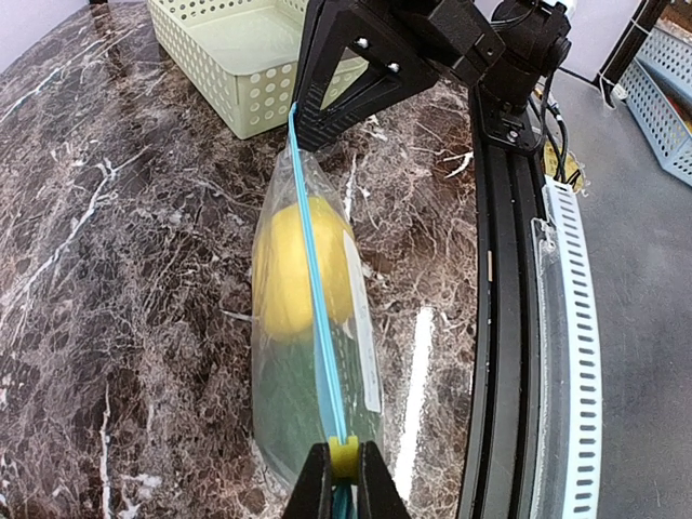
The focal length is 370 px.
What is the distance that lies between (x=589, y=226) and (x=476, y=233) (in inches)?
5.91

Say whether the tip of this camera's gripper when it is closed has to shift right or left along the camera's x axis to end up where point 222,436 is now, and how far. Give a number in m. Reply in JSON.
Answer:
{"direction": "left", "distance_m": 0.073}

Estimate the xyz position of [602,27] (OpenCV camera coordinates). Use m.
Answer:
(0.455, -0.399, 0.431)

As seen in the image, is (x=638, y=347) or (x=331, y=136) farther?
(x=638, y=347)

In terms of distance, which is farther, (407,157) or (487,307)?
(407,157)

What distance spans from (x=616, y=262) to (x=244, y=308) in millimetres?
361

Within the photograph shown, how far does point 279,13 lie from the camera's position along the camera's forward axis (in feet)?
1.519

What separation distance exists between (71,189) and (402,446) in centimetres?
34.2

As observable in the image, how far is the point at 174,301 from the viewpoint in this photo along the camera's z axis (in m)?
0.241

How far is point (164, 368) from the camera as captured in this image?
21.8 cm

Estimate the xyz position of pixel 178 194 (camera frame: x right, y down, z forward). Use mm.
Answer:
(-131, -55, 285)

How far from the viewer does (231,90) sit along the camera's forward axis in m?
0.269

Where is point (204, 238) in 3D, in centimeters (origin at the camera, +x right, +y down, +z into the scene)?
(-9.9, -1.7, 26.8)

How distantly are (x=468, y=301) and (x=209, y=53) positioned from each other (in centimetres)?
28.9

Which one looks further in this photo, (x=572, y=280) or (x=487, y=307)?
(x=572, y=280)

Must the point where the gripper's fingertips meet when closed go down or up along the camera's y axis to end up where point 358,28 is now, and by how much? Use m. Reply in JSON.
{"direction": "up", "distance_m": 0.154}

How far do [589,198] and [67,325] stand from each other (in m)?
0.514

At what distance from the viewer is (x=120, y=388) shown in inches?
8.10

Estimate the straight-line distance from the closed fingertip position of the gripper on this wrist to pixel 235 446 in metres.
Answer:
0.139

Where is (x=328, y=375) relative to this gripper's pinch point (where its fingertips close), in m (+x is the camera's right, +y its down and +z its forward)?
(-0.005, -0.021, 0.012)

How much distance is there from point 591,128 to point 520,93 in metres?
0.172

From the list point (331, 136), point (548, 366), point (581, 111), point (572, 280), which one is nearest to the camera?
point (331, 136)

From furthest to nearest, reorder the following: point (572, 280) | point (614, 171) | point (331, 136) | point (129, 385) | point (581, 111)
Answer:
point (581, 111), point (614, 171), point (572, 280), point (129, 385), point (331, 136)

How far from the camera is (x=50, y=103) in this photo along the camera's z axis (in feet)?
1.089

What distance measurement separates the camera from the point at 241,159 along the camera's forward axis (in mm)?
311

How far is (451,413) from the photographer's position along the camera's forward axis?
0.744ft

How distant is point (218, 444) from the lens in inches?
7.87
